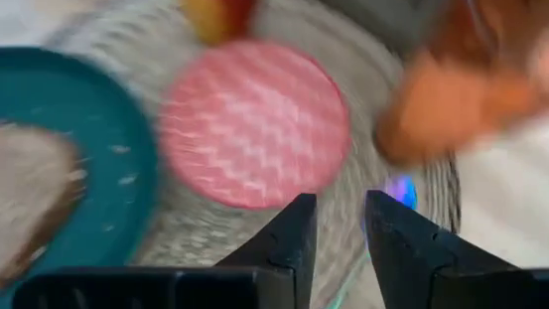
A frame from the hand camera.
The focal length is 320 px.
Measured at the fingertips, my distance to the toast slice at <42, 175> is 21.9 centimetres.
